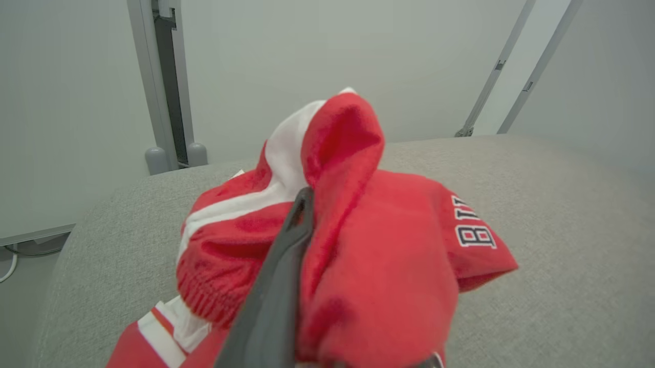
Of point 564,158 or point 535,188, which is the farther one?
point 564,158

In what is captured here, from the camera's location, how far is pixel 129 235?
0.221 m

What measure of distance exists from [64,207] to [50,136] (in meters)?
0.165

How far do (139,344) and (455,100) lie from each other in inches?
44.47

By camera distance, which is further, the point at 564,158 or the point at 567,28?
the point at 567,28

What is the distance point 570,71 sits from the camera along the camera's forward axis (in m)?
0.703

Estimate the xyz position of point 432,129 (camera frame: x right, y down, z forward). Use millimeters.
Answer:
(438, -220, 1024)

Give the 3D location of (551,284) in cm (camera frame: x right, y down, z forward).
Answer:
(21.5, 9.8, 22.9)

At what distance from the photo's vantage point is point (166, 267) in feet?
0.642

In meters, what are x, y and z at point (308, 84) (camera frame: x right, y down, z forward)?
(-0.044, -0.245, 0.621)

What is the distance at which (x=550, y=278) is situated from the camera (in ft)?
0.775

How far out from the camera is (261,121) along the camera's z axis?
0.619 m

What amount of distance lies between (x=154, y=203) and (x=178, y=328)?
17.7cm

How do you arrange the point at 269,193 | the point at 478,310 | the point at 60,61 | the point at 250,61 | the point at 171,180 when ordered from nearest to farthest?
1. the point at 269,193
2. the point at 478,310
3. the point at 171,180
4. the point at 60,61
5. the point at 250,61

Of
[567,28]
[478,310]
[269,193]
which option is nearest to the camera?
[269,193]

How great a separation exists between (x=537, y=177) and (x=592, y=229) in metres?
0.129

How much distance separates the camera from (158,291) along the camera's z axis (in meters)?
0.180

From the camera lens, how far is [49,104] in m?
0.393

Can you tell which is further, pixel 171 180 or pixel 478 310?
pixel 171 180

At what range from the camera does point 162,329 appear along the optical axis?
0.125m

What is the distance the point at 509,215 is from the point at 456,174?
0.318 feet

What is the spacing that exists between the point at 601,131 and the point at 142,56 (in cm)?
112.5

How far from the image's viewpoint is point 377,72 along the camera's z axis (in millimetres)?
705
